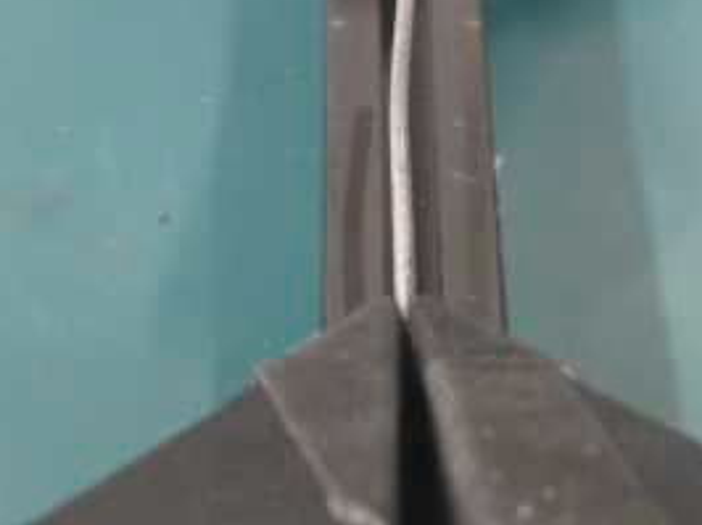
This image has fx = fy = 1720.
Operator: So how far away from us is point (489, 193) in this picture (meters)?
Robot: 0.195 meters.
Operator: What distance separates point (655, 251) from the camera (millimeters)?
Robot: 237 millimeters.
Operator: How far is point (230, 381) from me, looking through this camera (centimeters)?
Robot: 21.8 centimeters.
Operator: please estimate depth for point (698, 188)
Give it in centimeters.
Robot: 24.5 centimeters.
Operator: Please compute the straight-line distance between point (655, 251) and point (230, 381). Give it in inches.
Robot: 2.5 inches.
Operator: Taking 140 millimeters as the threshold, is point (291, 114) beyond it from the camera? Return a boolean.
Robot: True
